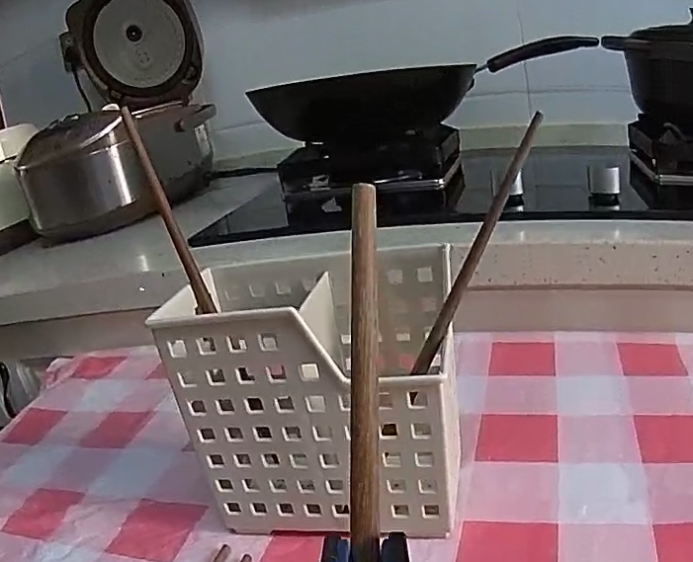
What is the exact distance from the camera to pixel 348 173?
2.537ft

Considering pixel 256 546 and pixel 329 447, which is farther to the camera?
pixel 256 546

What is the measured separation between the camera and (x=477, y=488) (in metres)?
0.357

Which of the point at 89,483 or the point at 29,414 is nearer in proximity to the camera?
the point at 89,483

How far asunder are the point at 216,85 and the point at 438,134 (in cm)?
56.1

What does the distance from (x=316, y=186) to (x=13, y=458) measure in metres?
0.485

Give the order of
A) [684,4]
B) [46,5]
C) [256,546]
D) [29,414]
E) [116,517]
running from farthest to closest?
[46,5] → [684,4] → [29,414] → [116,517] → [256,546]

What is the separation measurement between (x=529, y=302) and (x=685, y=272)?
0.145m

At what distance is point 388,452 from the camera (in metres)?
0.302

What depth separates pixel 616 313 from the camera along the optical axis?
0.513m

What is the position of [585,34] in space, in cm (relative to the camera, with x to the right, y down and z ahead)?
(40.1, -44.7, 94.5)

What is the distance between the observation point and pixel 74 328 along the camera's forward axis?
68.9 centimetres

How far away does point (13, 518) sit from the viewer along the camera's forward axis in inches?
15.63

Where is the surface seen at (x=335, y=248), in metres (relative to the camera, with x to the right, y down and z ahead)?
(-0.010, -0.031, 0.567)

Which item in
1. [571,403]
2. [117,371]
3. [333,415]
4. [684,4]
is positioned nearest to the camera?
[333,415]

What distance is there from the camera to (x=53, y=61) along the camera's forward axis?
122.2 centimetres

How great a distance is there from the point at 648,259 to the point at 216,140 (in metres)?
0.923

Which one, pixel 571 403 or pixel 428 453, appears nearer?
pixel 428 453

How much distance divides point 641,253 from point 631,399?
131 mm

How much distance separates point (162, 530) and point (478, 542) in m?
0.204

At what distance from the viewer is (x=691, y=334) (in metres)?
0.497

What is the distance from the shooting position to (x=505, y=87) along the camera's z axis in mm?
1023

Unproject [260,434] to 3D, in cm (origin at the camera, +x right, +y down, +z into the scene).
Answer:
(-4.6, 8.1, 31.7)
